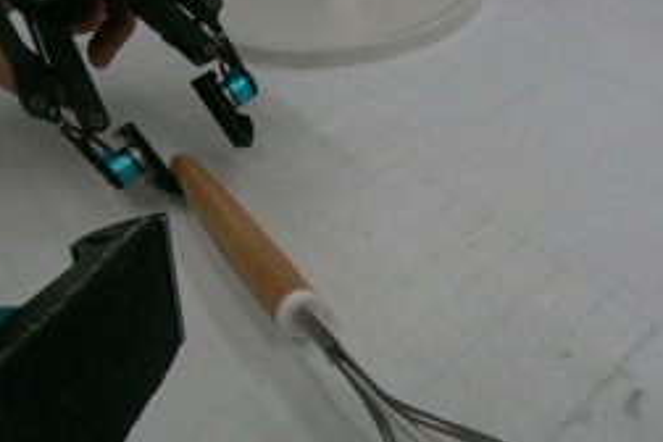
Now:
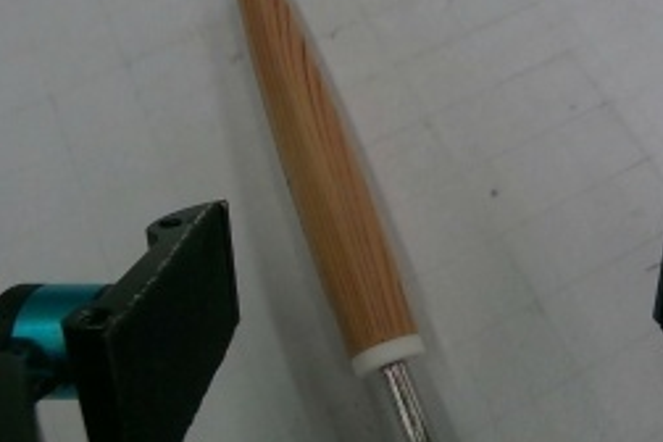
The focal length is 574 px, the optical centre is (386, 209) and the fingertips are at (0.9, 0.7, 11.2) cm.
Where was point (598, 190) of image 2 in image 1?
[429, 219]
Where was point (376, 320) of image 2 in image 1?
[284, 284]
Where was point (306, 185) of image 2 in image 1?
[233, 240]
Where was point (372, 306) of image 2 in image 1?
[281, 277]
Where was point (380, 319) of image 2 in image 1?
[286, 283]
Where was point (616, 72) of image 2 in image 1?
[428, 164]
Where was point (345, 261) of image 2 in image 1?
[267, 261]
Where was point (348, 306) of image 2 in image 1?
[267, 284]
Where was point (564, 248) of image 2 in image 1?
[415, 250]
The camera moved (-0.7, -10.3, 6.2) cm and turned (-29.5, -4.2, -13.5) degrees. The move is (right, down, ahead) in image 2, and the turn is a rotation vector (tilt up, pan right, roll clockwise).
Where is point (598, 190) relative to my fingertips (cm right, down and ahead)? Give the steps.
Match in image 1: (429, 219)
Lens distortion: small
Without the rotation = (429, 219) rotated by (29.5, 4.2, 13.5) degrees = (515, -83)
Parallax in y = -83 - 190 = -273 px
Pixels from centre = -83 - 209 = -292 px
Depth = (focal length · move down - pixels from centre · move ahead) / parallax = (574 · (-10.3) - (-292) · 6.2) / (-273) = (-5912.2 - (-1810.4)) / (-273) = -4101.8 / (-273) = 15.0 cm
Right of the camera = (x - centre x) · depth / focal length = (598 - 386) · 15.0 / 574 = 5.5 cm
Down from the camera = (y - centre y) · depth / focal length = (190 - 209) · 15.0 / 574 = -0.5 cm
Offset = (right, down, depth) - fingertips = (5.5, -0.5, 15.0) - (0.9, 0.7, 11.2) = (4.6, -1.2, 3.8) cm
Is that point where the fingertips would close? no
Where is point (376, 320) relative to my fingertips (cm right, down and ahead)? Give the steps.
Match in image 1: (284, 284)
Lens distortion: small
Without the rotation = (284, 284) rotated by (29.5, 4.2, 13.5) degrees = (343, -44)
Parallax in y = -44 - 320 = -364 px
Pixels from centre = -44 - 209 = -253 px
Depth = (focal length · move down - pixels from centre · move ahead) / parallax = (574 · (-10.3) - (-253) · 6.2) / (-364) = (-5912.2 - (-1568.6)) / (-364) = -4343.6 / (-364) = 11.9 cm
Right of the camera = (x - centre x) · depth / focal length = (376 - 386) · 11.9 / 574 = -0.2 cm
Down from the camera = (y - centre y) · depth / focal length = (320 - 209) · 11.9 / 574 = 2.3 cm
Offset = (right, down, depth) - fingertips = (-0.2, 2.3, 11.9) - (0.9, 0.7, 11.2) = (-1.1, 1.6, 0.7) cm
Is that point where the fingertips would close? maybe
